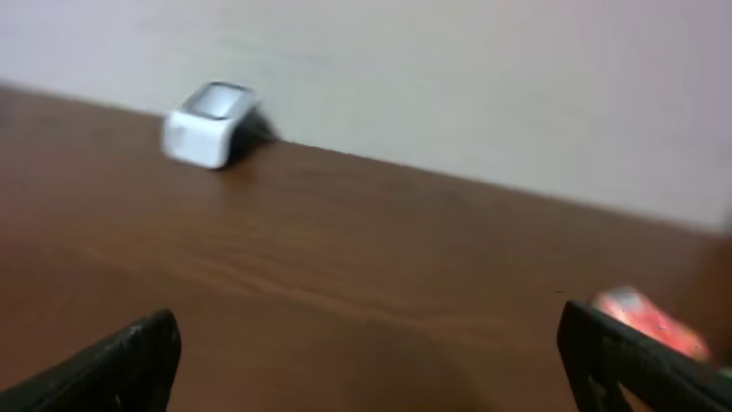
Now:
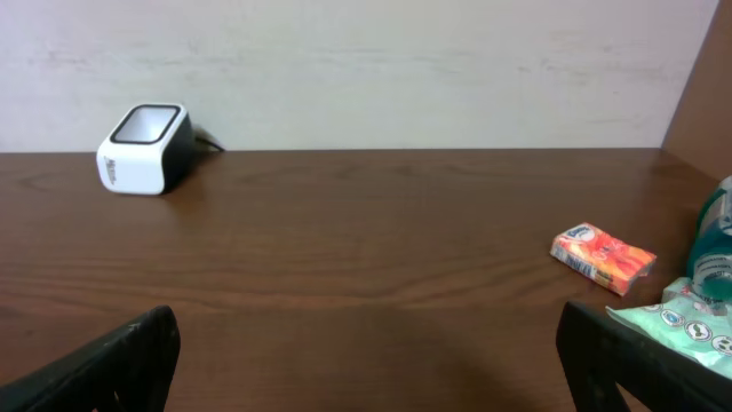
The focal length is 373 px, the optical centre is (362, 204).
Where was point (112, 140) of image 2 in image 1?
[182, 108]
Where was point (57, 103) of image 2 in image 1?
[140, 65]
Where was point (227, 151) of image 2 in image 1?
[284, 142]
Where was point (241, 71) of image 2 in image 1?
[314, 69]
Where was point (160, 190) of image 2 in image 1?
[217, 166]
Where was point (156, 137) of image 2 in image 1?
[222, 115]
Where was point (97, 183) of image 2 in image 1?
[157, 146]
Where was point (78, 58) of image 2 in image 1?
[168, 28]
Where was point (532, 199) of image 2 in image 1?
[576, 254]
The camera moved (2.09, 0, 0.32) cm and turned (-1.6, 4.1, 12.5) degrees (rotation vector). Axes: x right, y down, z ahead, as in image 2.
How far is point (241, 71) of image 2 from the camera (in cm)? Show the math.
Same point in image 1: (314, 69)
Lens distortion: small
Corrected for the turn = (314, 69) rotated by (1.6, -4.1, -12.5) degrees = (256, 72)
Parallax in x = 256 - 241 = 15 px
Pixels from centre = 256 - 362 = -106 px
Depth = (focal length * move right - pixels from centre * move ahead) / parallax = (373 * 2.09 - (-106) * 0.32) / 15 = (779.57 - (-33.92)) / 15 = 813.49 / 15 = 54.2 cm
